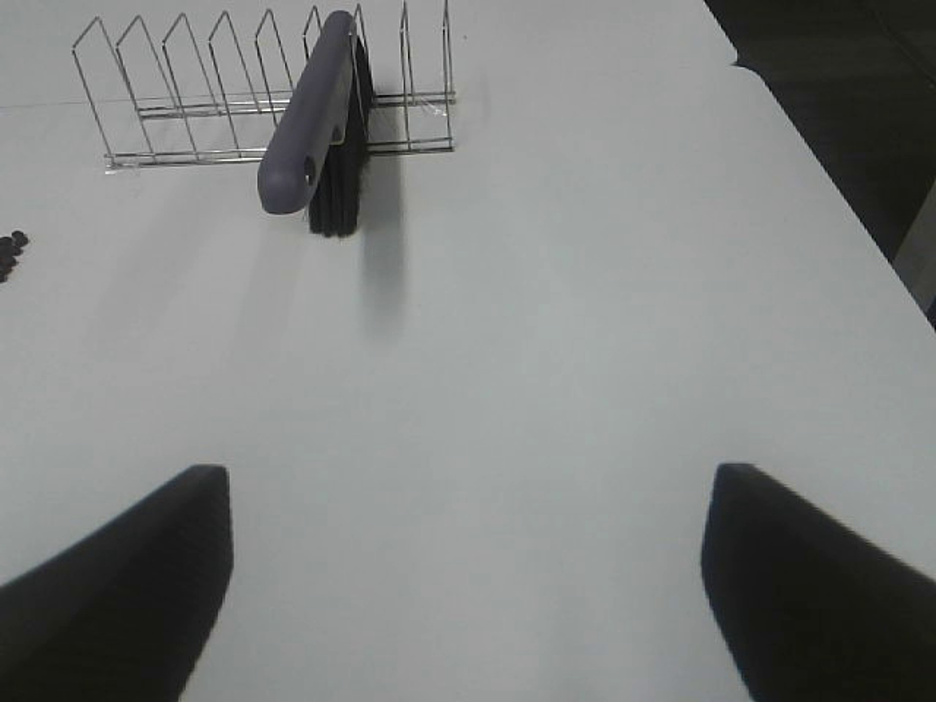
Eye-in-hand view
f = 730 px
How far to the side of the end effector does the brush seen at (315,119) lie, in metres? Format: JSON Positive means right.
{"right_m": -0.086}
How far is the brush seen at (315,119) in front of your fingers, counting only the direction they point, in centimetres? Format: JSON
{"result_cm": 36.4}
